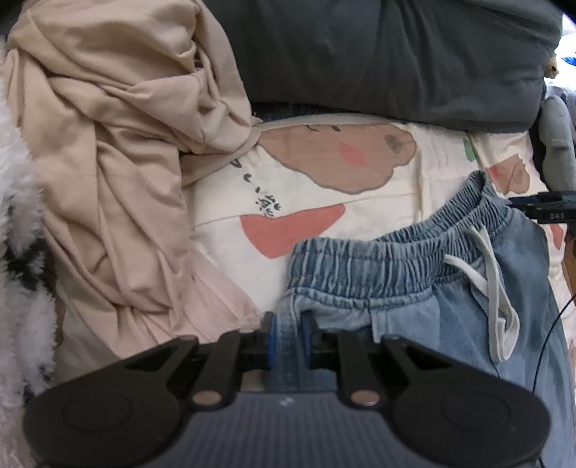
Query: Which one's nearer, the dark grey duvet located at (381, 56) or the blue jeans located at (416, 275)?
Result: blue jeans
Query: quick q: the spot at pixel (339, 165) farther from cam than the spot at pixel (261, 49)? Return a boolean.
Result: true
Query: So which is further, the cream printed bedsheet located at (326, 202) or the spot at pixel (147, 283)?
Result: cream printed bedsheet located at (326, 202)
